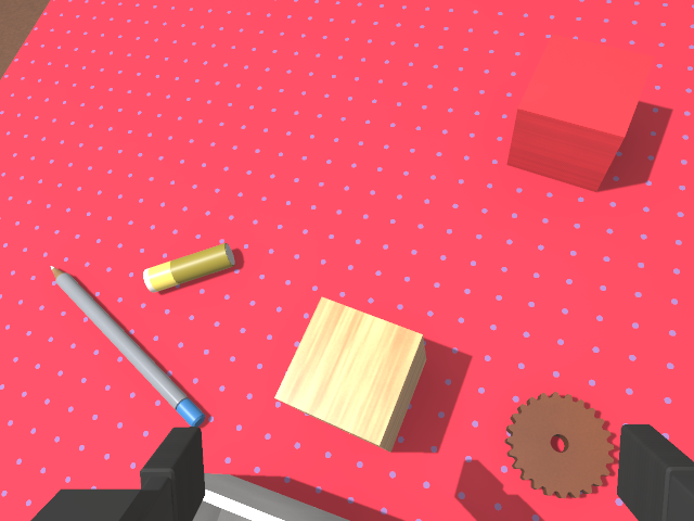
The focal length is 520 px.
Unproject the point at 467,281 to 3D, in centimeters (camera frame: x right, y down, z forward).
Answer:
(6.4, 1.1, 27.8)

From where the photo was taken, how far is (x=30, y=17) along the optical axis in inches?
75.09

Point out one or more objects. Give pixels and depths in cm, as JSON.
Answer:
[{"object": "block", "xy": [355, 372], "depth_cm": 22.1}, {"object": "pen", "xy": [130, 350], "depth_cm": 28.7}, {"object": "cube", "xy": [577, 111], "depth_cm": 25.0}, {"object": "gear", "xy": [577, 450], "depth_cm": 22.9}, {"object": "battery", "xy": [189, 267], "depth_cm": 29.5}]

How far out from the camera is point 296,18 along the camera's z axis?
376mm

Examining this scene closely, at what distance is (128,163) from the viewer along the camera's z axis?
35.1 centimetres

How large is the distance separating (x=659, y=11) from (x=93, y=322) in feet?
1.281

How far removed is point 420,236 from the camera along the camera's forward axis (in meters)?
0.293

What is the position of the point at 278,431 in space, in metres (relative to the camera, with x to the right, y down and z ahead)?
(-0.035, 0.086, 0.265)

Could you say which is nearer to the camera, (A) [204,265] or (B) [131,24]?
(A) [204,265]

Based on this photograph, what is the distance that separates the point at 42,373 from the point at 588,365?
11.62 inches

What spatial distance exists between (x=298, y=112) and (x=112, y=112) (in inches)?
5.45

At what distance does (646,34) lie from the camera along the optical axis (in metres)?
0.320

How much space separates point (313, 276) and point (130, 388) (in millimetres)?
118

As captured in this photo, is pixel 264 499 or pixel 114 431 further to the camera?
pixel 114 431

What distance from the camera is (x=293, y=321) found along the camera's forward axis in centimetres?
28.6

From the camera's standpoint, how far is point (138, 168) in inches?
13.67

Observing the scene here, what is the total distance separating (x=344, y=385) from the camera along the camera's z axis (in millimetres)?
219

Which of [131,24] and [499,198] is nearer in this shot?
[499,198]
